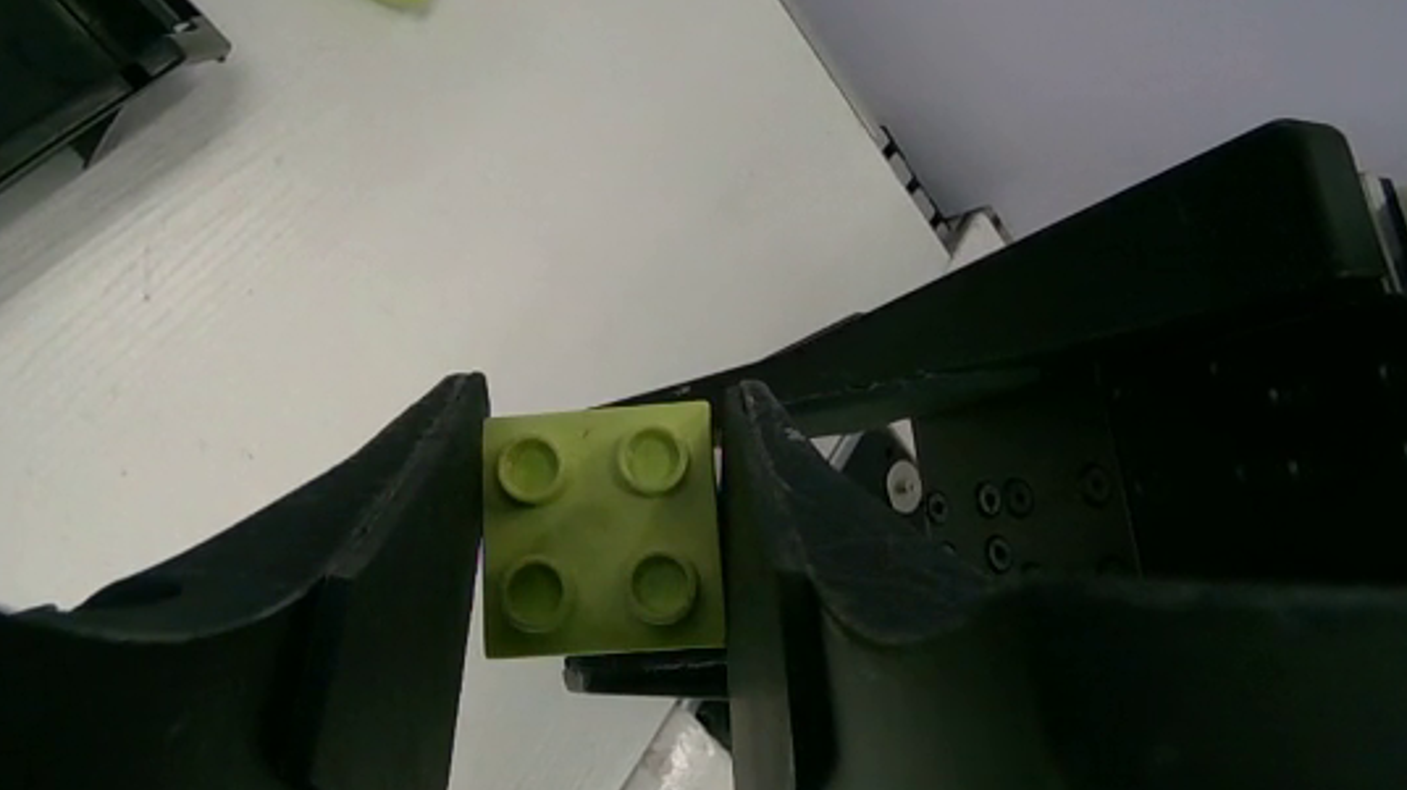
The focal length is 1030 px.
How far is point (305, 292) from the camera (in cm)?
40.6
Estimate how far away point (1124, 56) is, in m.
0.580
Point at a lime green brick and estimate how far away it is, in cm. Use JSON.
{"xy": [599, 528], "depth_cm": 13.8}
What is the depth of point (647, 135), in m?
0.530
